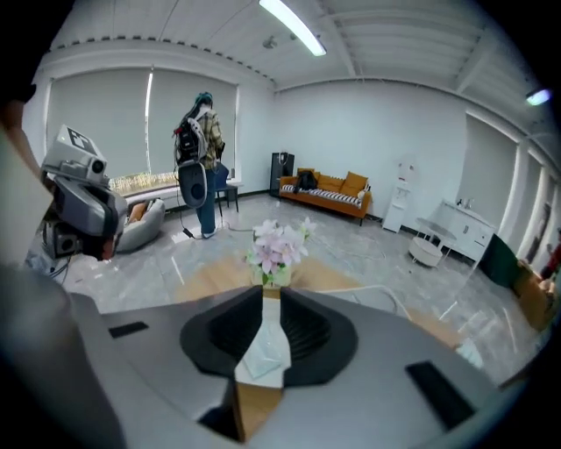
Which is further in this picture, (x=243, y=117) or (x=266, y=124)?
(x=266, y=124)

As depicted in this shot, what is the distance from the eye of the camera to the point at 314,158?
2.702 metres

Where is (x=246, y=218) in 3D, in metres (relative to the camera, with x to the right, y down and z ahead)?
(-0.435, -0.047, 2.031)

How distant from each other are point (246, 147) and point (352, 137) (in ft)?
7.456

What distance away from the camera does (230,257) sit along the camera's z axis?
50.8cm

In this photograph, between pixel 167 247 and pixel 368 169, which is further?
pixel 368 169

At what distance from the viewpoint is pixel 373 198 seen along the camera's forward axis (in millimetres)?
2164

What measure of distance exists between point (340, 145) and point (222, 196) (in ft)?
8.942

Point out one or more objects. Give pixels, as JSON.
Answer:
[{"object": "bandage box", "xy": [261, 353]}]

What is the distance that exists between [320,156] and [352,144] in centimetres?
72.0

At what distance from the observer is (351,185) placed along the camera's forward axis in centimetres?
222.5

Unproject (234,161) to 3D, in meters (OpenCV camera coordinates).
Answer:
(-0.922, -1.387, 2.815)

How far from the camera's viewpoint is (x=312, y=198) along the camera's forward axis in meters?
2.344

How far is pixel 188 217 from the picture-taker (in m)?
1.960

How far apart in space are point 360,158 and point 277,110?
2428mm

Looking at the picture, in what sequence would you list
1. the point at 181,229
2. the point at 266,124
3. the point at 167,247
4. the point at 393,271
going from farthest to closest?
1. the point at 266,124
2. the point at 181,229
3. the point at 167,247
4. the point at 393,271

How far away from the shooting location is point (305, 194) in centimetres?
241.5

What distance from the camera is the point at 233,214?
7.095 ft
